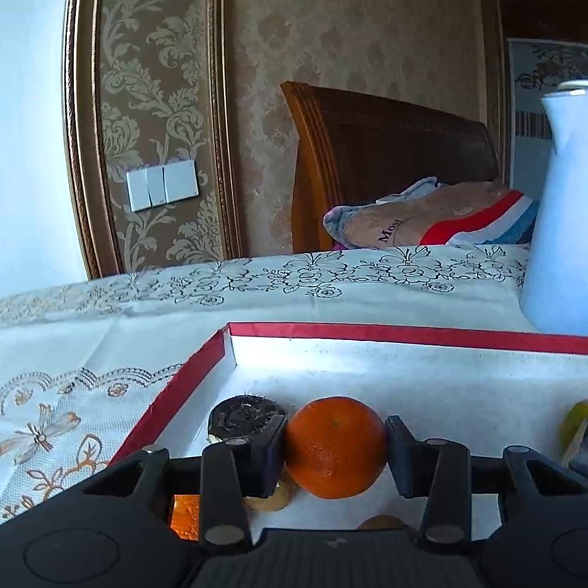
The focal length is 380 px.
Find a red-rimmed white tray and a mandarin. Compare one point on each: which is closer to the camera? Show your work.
Red-rimmed white tray: pixel (488, 390), depth ≈ 22.9 cm
Mandarin: pixel (335, 440), depth ≈ 12.6 cm
Compare the depths: 12.6 < 22.9
Answer: mandarin
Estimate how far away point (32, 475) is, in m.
0.165
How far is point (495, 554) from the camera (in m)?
0.051
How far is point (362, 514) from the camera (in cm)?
16.0
